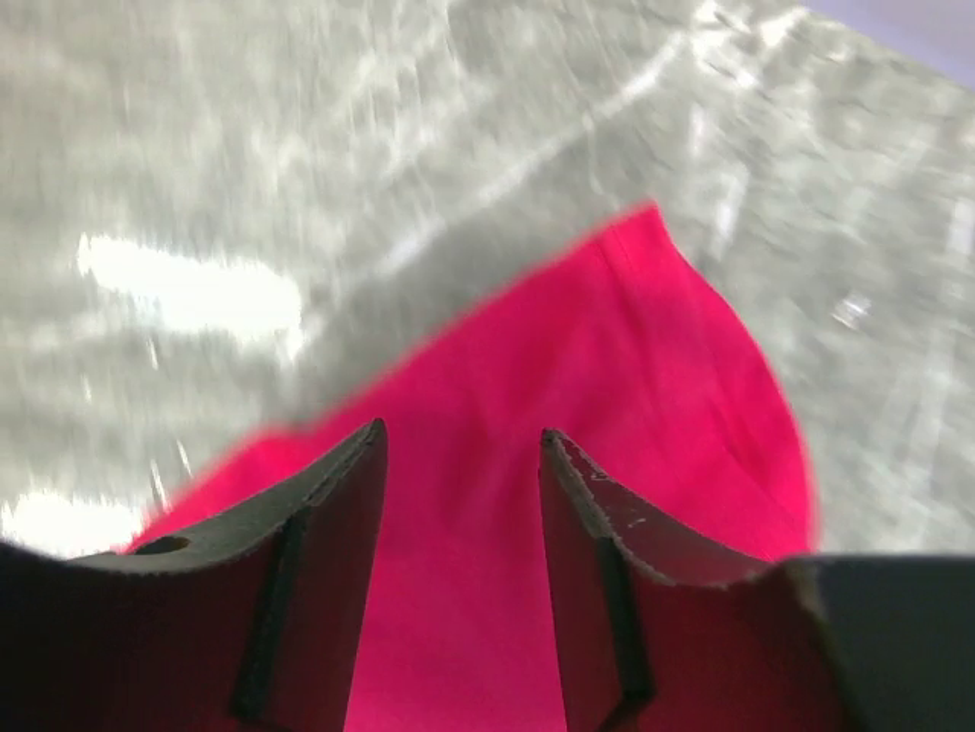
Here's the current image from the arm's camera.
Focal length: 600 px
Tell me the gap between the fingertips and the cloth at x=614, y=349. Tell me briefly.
Roughly 0.066 metres.

